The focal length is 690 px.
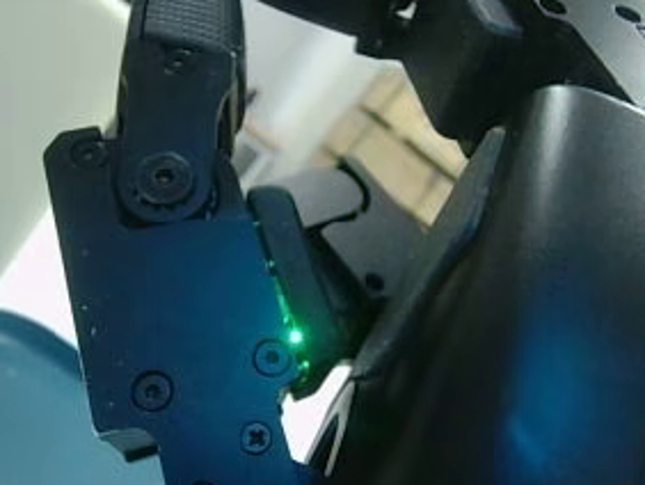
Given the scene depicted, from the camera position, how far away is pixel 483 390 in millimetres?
58

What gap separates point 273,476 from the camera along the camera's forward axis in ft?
0.236

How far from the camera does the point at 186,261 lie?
0.077m

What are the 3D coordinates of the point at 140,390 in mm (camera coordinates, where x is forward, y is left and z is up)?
(74, 19, -16)

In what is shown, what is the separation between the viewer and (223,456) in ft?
0.238

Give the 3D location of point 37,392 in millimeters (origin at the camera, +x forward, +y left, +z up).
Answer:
(298, 123, -65)

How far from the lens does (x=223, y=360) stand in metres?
0.075

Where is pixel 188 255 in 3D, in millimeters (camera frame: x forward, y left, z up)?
(78, 15, -1)

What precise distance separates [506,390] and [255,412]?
0.029 m

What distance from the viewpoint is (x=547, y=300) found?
6.1 centimetres

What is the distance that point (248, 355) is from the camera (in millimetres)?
75

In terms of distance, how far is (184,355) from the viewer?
2.94 inches

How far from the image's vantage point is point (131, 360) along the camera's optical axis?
0.244 ft
